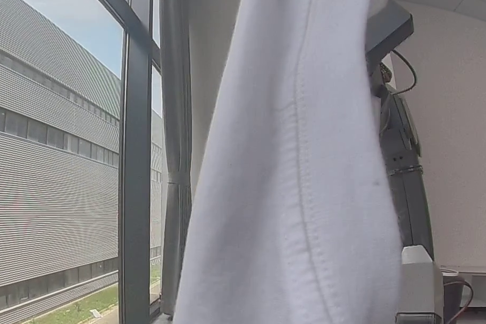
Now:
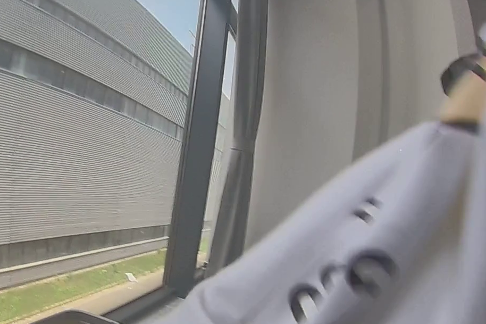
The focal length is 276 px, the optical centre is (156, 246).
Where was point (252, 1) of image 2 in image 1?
[173, 35]
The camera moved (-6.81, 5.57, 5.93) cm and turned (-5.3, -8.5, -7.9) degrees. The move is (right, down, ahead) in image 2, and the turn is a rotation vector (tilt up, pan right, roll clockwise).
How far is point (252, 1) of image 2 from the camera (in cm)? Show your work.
In image 1: (173, 35)
Lens distortion: too large to triangulate
Depth by eye ≈ 136.3 cm
